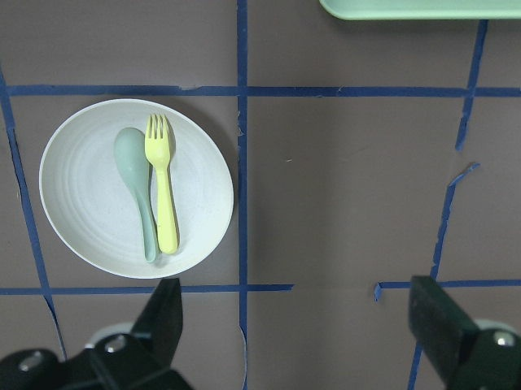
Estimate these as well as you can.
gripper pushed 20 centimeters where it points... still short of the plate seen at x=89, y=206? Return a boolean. true
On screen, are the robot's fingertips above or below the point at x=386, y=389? above
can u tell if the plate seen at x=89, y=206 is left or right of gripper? left
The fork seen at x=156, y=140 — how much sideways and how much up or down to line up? left by 13.0 centimeters; up by 4.5 centimeters
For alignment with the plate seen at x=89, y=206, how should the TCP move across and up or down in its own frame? left by 21.5 centimeters; down by 3.0 centimeters
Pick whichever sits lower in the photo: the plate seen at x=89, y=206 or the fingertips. the fingertips
